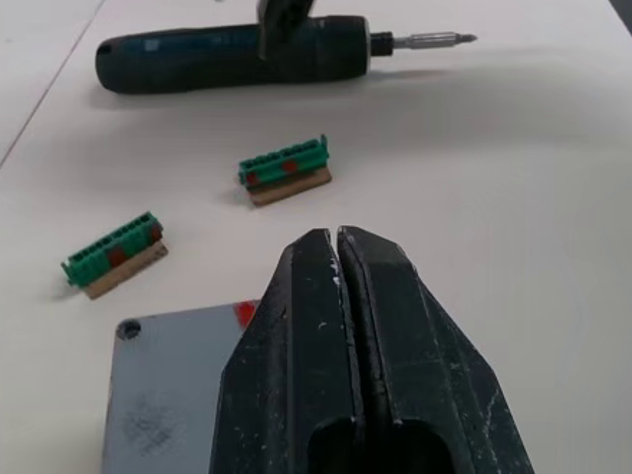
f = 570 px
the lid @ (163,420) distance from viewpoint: 16 cm
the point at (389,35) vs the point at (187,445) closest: The point at (187,445)
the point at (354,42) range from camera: 34 cm
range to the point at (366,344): 7 cm
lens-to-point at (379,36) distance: 35 cm
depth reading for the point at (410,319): 7 cm
